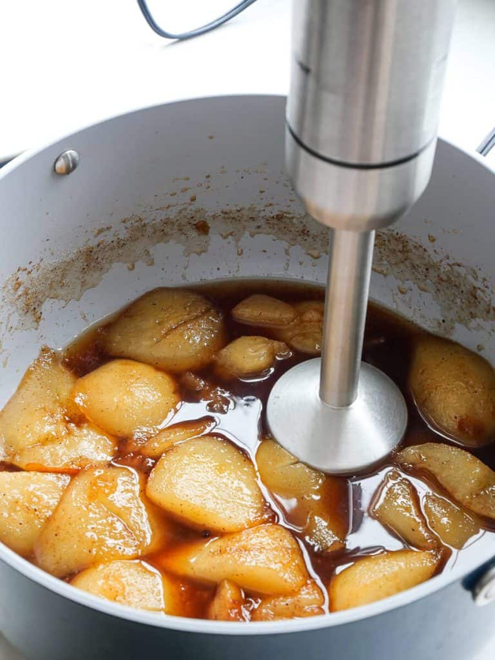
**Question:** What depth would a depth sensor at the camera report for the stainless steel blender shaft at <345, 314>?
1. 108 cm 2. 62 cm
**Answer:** 2

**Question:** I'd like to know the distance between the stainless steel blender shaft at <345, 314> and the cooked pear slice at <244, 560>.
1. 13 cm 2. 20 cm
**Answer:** 1

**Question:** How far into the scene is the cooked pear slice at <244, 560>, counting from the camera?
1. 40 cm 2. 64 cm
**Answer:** 2

